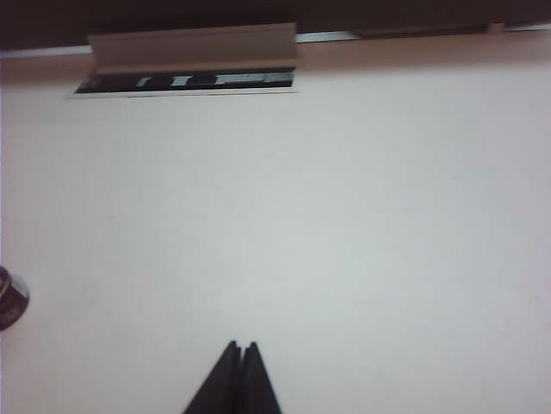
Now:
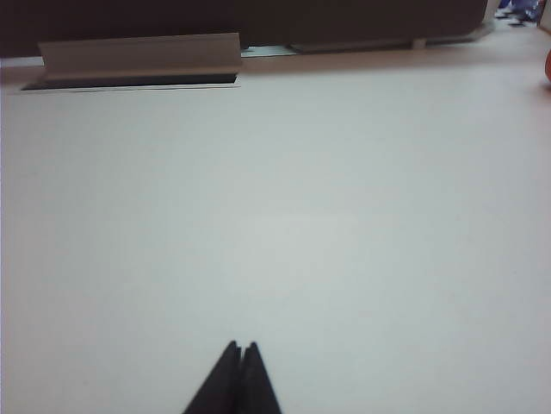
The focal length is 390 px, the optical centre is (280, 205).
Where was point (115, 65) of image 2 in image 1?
[166, 58]
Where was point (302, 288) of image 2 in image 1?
[387, 383]
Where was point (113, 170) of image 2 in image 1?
[187, 213]
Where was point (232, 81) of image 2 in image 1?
[290, 82]
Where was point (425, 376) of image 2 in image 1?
out of view
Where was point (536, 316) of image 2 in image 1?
out of view
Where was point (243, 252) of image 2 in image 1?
[325, 332]
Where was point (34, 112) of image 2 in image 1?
[96, 125]
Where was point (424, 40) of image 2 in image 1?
[500, 25]
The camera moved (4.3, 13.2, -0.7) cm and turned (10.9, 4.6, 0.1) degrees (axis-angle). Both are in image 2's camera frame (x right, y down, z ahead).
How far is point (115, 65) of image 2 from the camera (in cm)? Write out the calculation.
Match in image 1: (166, 58)
Lens distortion: small
With the camera's turn undone = (166, 58) rotated by (-10.9, -4.6, -0.1) degrees = (138, 136)
Disparity in y = 136 - 65 = 71 px
Pixels from centre = 136 - 205 = -69 px
Depth = (focal length × move down - pixels from centre × move ahead) / disparity = (390 × 13.2 - (-69) × (-0.7)) / 71 = (5148 - 48.3) / 71 = 5099.7 / 71 = 71.8 cm
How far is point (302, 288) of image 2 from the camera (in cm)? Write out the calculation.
Match in image 1: (387, 383)
Lens distortion: small
With the camera's turn undone = (387, 383) rotated by (-10.9, -4.6, -0.1) degrees = (365, 477)
Disparity in y = 477 - 288 = 189 px
Pixels from centre = 477 - 205 = 272 px
Depth = (focal length × move down - pixels from centre × move ahead) / disparity = (390 × 13.2 - 272 × (-0.7)) / 189 = (5148 - (-190.4)) / 189 = 5338.4 / 189 = 28.2 cm
